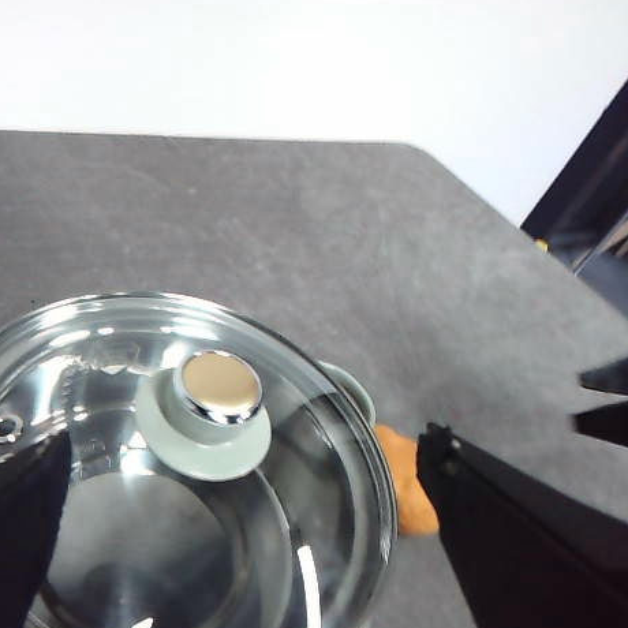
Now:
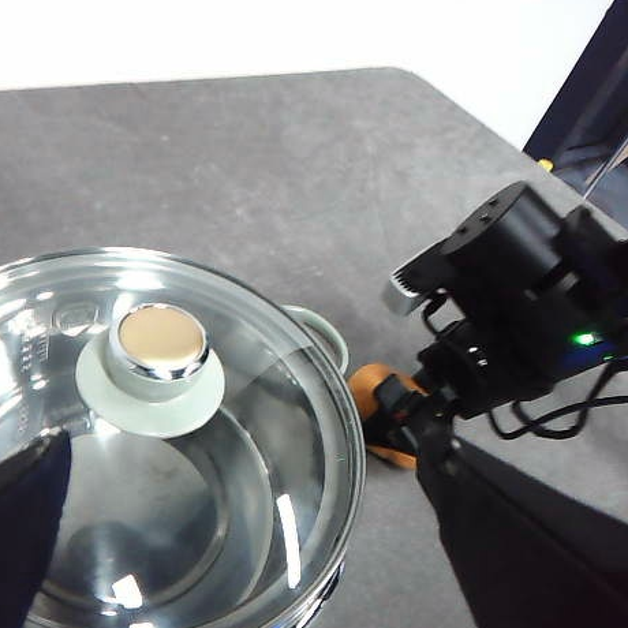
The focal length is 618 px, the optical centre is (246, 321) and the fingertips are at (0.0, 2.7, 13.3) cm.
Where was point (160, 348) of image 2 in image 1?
[218, 392]
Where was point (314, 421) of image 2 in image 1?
[344, 478]
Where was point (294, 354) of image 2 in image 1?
[327, 411]
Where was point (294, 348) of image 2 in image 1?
[327, 406]
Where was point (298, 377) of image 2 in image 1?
[330, 435]
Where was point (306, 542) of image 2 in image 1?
[335, 599]
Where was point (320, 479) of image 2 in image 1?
[347, 536]
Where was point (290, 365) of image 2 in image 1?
[323, 423]
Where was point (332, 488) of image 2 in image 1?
[362, 541]
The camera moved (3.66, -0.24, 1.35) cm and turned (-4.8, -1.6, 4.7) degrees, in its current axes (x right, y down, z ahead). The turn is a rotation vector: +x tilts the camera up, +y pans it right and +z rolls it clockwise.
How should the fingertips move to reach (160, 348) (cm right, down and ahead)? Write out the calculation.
Match in image 1: (218, 392)
Lens distortion: small
With the camera's turn undone = (218, 392) rotated by (4.8, 1.6, -4.7) degrees = (239, 341)
Shift in x = 239 − 160 = 79 px
Pixels from centre = 239 − 246 = -7 px
Depth = (focal length × move right − pixels from centre × move ahead) ÷ shift = (618 × 3.66 − (-7) × 1.35) ÷ 79 = (2261.88 − (-9.45)) ÷ 79 = 2271.33 ÷ 79 = 28.8 cm
Right of the camera = (x − centre x) × depth ÷ focal length = (160 − 246) × 28.8 ÷ 618 = -4.0 cm
Down from the camera = (y − centre y) × depth ÷ focal length = (348 − 321) × 28.8 ÷ 618 = 1.3 cm
Offset = (right, down, depth) − fingertips = (-4.0, 1.3, 28.8) − (0.0, 2.7, 13.3) = (-4.0, -1.4, 15.5) cm
Would closing now pinch that exact spot? no
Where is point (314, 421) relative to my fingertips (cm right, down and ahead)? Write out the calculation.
Match in image 1: (344, 478)
Lens distortion: small
With the camera's turn undone = (344, 478) rotated by (4.8, 1.6, -4.7) degrees = (370, 416)
Shift in x = 370 − 314 = 56 px
Pixels from centre = 370 − 246 = 124 px
Depth = (focal length × move right − pixels from centre × move ahead) ÷ shift = (618 × 3.66 − 124 × 1.35) ÷ 56 = (2261.88 − 167.4) ÷ 56 = 2094.48 ÷ 56 = 37.4 cm
Right of the camera = (x − centre x) × depth ÷ focal length = (314 − 246) × 37.4 ÷ 618 = 4.1 cm
Down from the camera = (y − centre y) × depth ÷ focal length = (421 − 321) × 37.4 ÷ 618 = 6.1 cm
Offset = (right, down, depth) − fingertips = (4.1, 6.1, 37.4) − (0.0, 2.7, 13.3) = (4.1, 3.4, 24.1) cm
Would closing now pinch that exact spot? no
